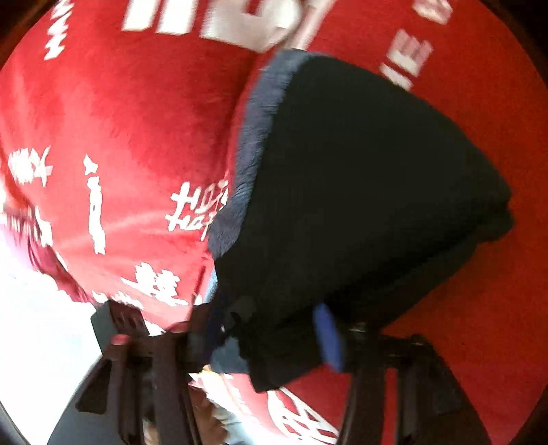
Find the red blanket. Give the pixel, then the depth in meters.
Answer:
[120,120], 0.195 meters

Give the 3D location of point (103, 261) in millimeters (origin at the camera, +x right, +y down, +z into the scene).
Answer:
(-482, 85, 474)

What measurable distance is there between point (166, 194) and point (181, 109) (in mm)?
155

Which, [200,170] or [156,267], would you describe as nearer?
[200,170]

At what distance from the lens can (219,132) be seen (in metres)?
0.25

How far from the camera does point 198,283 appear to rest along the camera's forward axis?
573mm

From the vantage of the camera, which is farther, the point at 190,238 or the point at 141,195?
the point at 190,238

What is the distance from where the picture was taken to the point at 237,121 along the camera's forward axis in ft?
0.79

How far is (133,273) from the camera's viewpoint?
510 millimetres

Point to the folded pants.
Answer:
(360, 188)

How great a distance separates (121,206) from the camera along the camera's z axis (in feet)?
1.08

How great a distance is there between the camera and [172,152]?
251 millimetres

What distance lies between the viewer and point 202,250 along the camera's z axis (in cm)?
49.0

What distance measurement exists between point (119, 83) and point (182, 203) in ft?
0.76

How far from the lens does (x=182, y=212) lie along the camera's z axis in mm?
361

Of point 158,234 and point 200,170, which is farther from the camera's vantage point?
point 158,234

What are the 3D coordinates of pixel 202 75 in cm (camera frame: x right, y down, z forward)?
(-7.3, -17.7, 17.7)

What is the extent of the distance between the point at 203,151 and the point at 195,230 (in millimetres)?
209

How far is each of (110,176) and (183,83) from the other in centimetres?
20.5
